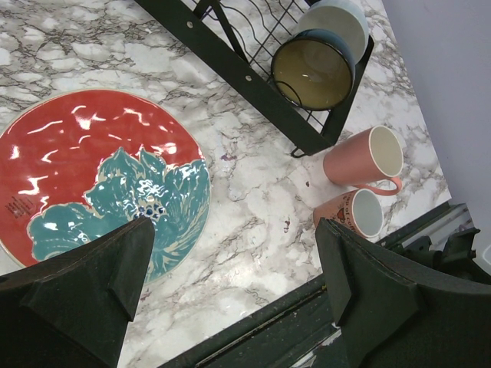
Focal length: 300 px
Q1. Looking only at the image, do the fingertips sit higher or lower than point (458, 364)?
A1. higher

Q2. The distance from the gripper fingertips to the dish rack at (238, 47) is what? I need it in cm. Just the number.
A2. 29.6

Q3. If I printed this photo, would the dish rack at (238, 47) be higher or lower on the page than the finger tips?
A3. higher

